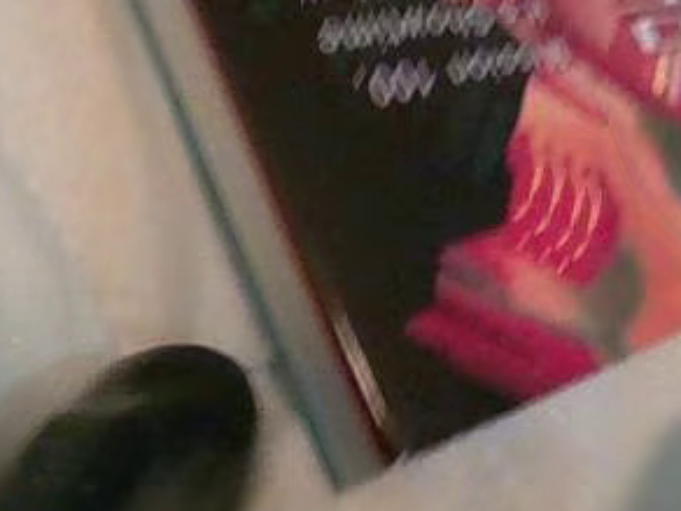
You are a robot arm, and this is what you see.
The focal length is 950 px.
- the spot at 362,295 distance from viewpoint: 3.9 inches
- the spot at 243,409 distance from lens: 4.0 inches
- 3D dist the spot at 362,295 to the spot at 183,257: 0.8 inches
- real distance the spot at 136,285 to the spot at 3,416: 0.7 inches
- straight-line distance the spot at 243,409 to the spot at 141,204: 1.0 inches
- depth of the spot at 225,1: 4.1 inches
